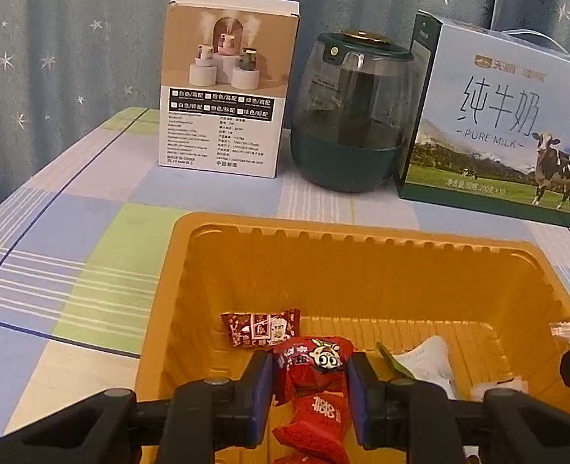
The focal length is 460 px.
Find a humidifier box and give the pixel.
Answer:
[225,84]

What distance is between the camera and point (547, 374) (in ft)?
0.879

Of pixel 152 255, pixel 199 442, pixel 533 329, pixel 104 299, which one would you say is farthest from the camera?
pixel 152 255

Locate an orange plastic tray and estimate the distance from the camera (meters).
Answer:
[355, 261], 0.314 meters

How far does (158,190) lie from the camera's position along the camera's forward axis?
46.1 cm

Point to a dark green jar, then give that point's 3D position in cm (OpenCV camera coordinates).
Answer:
[355,113], at (7.0, -12.1, 45.0)

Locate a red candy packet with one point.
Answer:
(315, 365)

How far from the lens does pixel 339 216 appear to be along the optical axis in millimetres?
463

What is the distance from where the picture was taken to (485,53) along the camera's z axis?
0.415m

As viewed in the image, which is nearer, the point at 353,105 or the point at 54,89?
the point at 353,105

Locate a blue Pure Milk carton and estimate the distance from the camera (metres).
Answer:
(520, 127), 0.452 metres

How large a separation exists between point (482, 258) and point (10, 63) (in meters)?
0.785

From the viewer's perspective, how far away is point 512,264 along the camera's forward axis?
320mm

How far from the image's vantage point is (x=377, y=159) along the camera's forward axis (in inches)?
18.91

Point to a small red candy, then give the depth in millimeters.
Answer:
(260, 330), 294 millimeters

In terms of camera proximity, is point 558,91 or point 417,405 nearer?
point 417,405

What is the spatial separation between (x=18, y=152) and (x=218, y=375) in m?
0.721

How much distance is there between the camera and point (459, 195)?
50.1cm

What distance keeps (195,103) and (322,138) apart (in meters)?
0.140

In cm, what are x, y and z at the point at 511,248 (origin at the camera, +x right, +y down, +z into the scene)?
(17.2, 1.1, 31.7)

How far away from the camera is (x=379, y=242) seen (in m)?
0.309

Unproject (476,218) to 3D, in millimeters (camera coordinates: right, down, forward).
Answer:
(221, -17, 497)

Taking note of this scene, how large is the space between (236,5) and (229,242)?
0.260 metres
